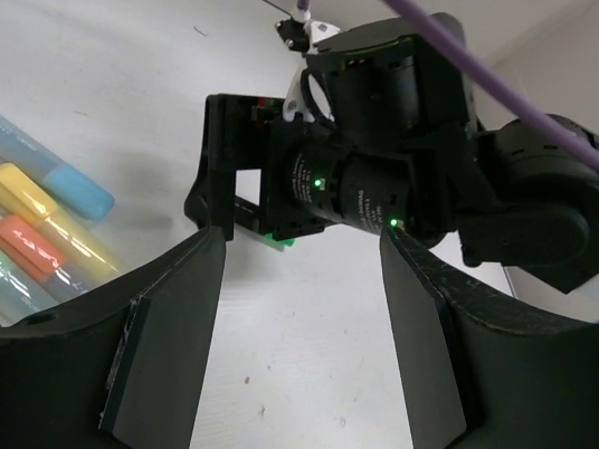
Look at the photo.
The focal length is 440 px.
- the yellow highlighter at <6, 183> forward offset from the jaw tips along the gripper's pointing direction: 9.5 centimeters.
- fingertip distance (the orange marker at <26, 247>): 21.3 centimeters.
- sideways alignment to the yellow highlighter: 19.3 centimeters to the left.
